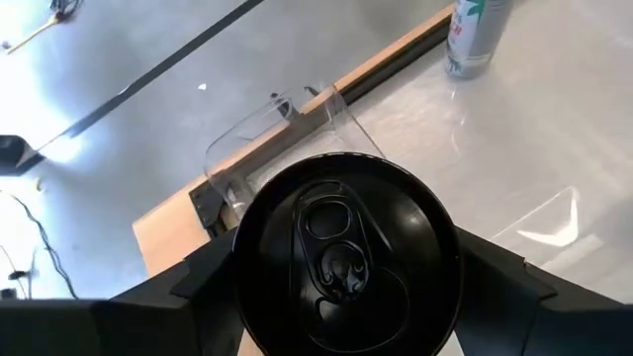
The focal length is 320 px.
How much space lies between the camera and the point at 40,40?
2.124 metres

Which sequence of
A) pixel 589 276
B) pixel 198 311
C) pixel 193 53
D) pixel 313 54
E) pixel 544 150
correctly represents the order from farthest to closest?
1. pixel 193 53
2. pixel 313 54
3. pixel 544 150
4. pixel 589 276
5. pixel 198 311

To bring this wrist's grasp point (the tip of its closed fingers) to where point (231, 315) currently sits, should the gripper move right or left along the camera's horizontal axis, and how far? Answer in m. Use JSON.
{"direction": "left", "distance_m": 0.031}

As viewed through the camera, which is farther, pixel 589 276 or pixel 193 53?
pixel 193 53

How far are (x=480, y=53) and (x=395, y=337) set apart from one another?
0.382m

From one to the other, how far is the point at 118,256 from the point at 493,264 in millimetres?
1757

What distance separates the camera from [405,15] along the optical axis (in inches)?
56.63

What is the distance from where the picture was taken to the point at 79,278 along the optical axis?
1511mm

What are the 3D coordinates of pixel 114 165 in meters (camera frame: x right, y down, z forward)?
(-1.062, -0.078, 1.654)

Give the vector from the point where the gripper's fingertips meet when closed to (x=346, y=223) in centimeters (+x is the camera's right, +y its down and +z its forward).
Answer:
(-0.2, -0.7, -2.3)

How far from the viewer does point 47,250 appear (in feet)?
5.297

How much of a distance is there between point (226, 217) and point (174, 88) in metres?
1.512

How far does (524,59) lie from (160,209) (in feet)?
1.755

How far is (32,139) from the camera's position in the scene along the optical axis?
6.150 feet

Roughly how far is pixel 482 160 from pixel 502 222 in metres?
0.076

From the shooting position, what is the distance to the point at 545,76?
0.390 meters

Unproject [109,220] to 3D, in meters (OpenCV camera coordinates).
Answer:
(-1.030, 0.194, 1.564)

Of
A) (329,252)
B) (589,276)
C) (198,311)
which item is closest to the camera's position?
(198,311)

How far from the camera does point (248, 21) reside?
168.3 cm

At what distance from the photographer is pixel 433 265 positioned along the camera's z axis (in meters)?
0.087

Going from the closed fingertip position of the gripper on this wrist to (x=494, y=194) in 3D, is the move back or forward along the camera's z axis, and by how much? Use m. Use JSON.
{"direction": "forward", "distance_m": 0.259}

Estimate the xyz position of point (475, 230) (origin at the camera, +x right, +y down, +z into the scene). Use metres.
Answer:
(0.179, 0.057, 0.364)

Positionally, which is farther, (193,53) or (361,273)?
(193,53)

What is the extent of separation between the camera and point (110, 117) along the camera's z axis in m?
1.758

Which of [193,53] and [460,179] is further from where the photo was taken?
[193,53]

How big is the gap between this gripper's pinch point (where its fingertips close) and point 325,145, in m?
0.337

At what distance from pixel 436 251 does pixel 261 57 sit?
1.661 meters
